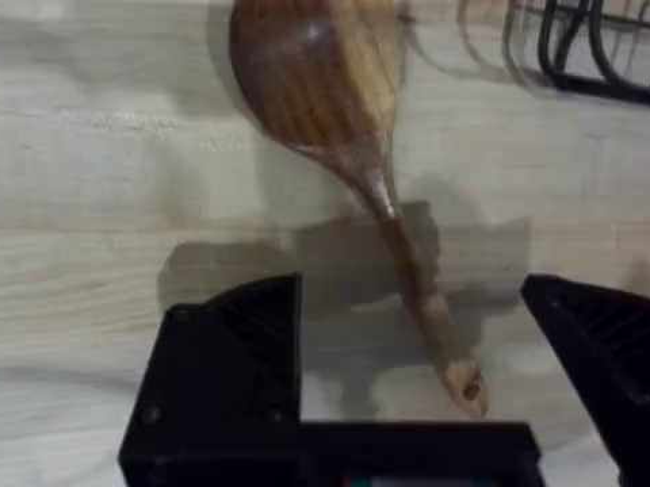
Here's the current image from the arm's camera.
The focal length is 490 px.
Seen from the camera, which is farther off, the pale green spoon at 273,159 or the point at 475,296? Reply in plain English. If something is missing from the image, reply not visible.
not visible
